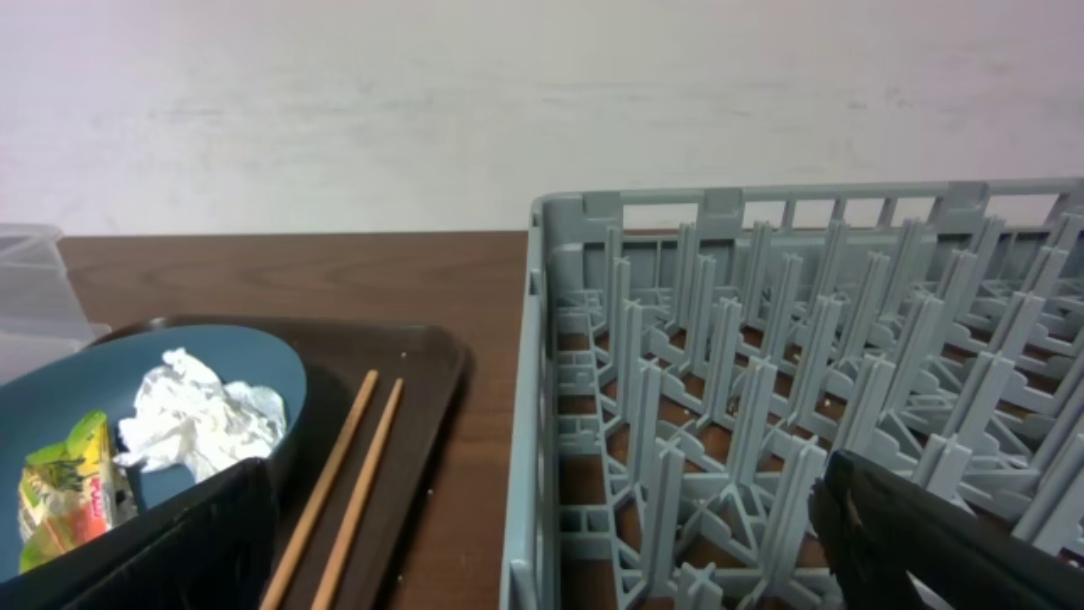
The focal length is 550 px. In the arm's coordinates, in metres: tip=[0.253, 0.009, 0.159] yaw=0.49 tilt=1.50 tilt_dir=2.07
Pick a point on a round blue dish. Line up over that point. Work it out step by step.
Round blue dish: pixel (88, 382)
Spot straight below the gripper: below the picture
Gap right in the picture: about -0.298 m
Gap up in the picture: about 0.212 m
Picture right, in the arm's axes = (cos(yaw), sin(yaw)) = (cos(0.49), sin(0.49)) = (0.882, 0.471)
Picture up, in the arm's axes = (-sin(yaw), cos(yaw)) = (-0.471, 0.882)
Move = gap right * picture right + gap up * picture up = -0.298 * (0.882, 0.471) + 0.212 * (-0.471, 0.882) = (-0.363, 0.047) m
New position = tip + move = (0.253, 0.009) + (-0.363, 0.047) = (-0.110, 0.056) m
Distance to move = sqrt((-0.363)^2 + 0.047^2) = 0.366 m
Lined up before the move (within 0.02 m)? 0.366 >= 0.02, so no
